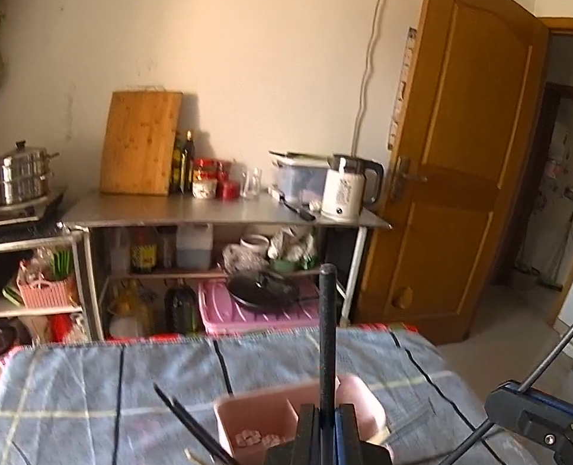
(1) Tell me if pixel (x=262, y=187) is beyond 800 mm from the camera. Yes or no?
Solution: Yes.
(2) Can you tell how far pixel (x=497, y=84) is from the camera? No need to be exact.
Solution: About 141 cm.
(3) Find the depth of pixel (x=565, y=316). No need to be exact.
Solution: About 223 cm.
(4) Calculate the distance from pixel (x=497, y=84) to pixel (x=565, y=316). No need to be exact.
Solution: About 200 cm.
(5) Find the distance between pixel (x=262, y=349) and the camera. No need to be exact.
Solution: About 58 cm.
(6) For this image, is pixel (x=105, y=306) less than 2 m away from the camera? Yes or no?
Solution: Yes.
